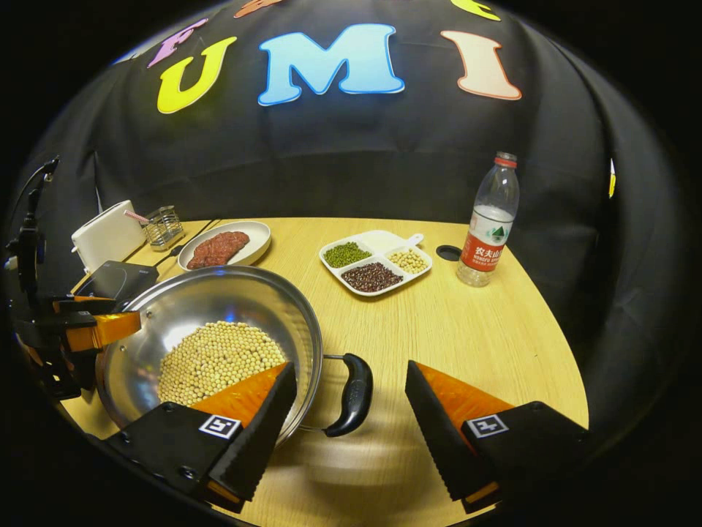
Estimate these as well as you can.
[request] Report the depth value at the spot at (465, 170). Answer in m.
[reply] 0.473 metres.
[request] Find the difference in distance from the camera, the spot at (265, 151) versus the spot at (503, 274). Answer in m.
[reply] Estimated 0.164 metres.
[request] which one is more distant the spot at (195, 244) or the bench at (467, 329)
[reply] That would be the spot at (195, 244).
[request] Which object lies further away from the lens, the spot at (161, 266) or the spot at (170, 187)?
[reply] That would be the spot at (170, 187).
[request] Along the viewing direction, how far away is the spot at (271, 321), in m?
[reply] That's 0.247 metres.
[request] In three-dimensional space, how far apart are the bench at (467, 329) and the spot at (195, 244), in m?
[reply] Around 0.562 metres, point to point.
[request] Distance between the spot at (271, 321) and the spot at (161, 266) please
Answer in m.
[reply] Around 0.392 metres, point to point.
